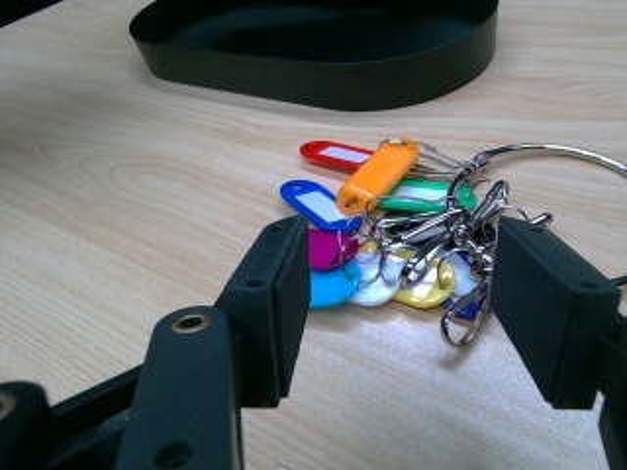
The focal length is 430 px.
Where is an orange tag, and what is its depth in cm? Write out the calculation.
Position in the image: (392, 159)
Edge pixels: (344, 212), (409, 141)
Apparent size = √((409 − 344)² + (212 − 141)²) = 96 px
Physical size ≈ 4.6 cm
Depth = focal length × physical size / apparent size = 430 × 4.6 / 96 = 20.6 cm
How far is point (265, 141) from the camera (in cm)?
24.5
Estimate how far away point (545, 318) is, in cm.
7.9
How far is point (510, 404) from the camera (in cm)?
12.7
